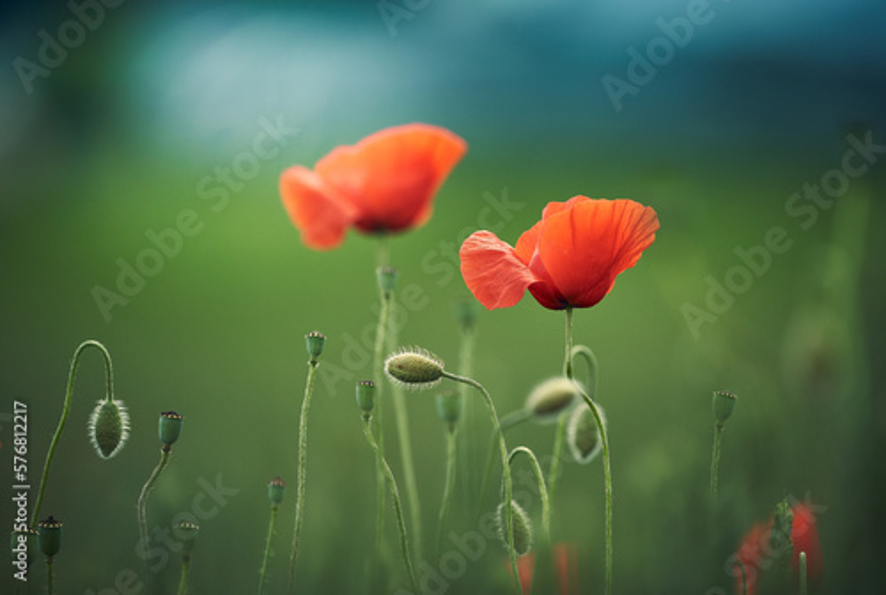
Do you know how wide the poppy petal located at (394, 174) is, in centimeters? Roughly is fine. Digits only. -> 5
Checking: how far is the curved stem located at (68, 409) from my camera right now, in centimeters? Roughly is fine. Digits only. -> 44
What is the longest measurement of the flower head located at (560, 254), in centimeters? Roughly is fine. Digits only. -> 6
